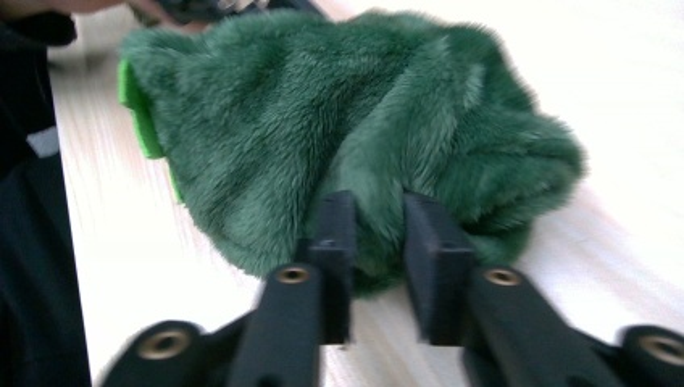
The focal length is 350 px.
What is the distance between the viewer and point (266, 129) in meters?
0.11

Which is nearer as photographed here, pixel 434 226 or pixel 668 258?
pixel 434 226

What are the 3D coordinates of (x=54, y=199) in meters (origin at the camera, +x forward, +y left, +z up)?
(0.320, 0.265, -0.005)

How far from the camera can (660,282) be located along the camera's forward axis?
0.401 feet

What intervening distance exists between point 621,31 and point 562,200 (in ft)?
0.52

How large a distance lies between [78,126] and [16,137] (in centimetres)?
23.5

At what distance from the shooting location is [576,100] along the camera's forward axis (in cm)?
17.4

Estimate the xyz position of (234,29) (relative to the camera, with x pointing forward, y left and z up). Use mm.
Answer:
(125, 38, 59)

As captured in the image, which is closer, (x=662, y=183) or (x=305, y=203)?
(x=305, y=203)

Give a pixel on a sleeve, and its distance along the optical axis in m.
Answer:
(31, 242), 0.287 m

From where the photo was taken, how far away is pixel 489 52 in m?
0.12

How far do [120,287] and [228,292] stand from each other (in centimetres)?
5.6

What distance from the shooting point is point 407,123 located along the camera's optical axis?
10.2 cm

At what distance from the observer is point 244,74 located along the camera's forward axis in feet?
0.41

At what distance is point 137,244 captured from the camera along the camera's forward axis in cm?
17.6

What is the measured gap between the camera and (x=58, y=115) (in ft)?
0.85

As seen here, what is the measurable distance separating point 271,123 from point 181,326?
6.7cm

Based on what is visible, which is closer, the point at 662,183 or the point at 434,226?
the point at 434,226
